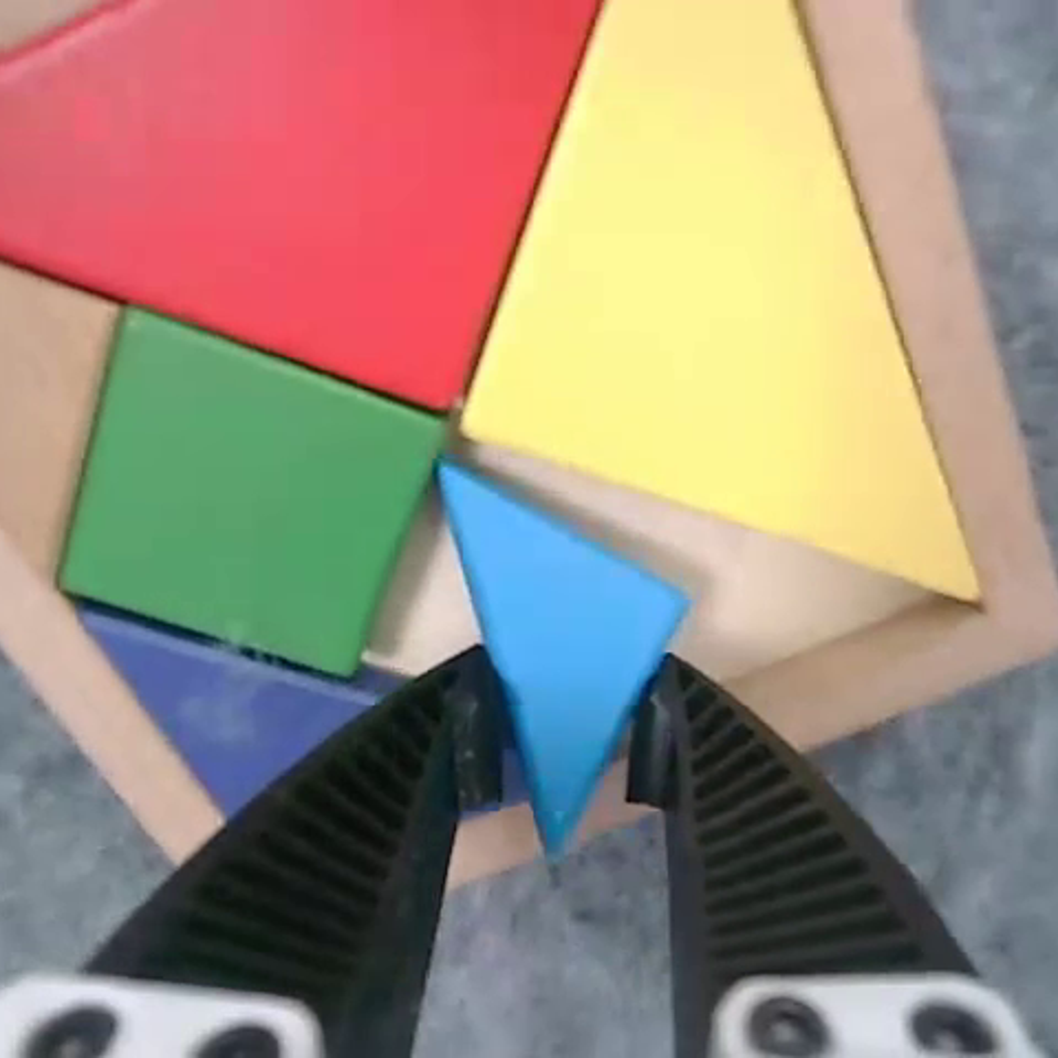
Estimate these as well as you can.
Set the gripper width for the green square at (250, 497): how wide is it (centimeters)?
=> About 3.6 cm.
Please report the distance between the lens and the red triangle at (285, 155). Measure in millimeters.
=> About 104 mm.
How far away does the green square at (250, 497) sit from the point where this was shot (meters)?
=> About 0.117 m.
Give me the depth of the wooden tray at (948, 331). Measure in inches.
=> About 4.6 in.
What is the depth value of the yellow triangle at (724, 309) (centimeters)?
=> About 11.4 cm.
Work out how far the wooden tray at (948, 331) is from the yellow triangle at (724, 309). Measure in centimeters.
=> About 2.7 cm.
